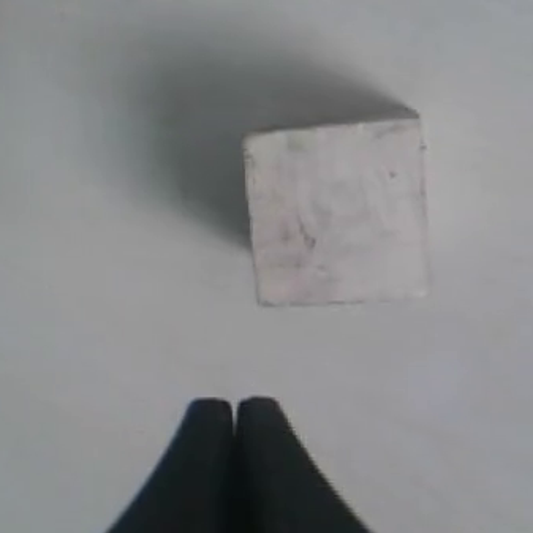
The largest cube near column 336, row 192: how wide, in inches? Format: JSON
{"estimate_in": 1.5}

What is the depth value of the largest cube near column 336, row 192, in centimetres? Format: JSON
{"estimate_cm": 16.8}

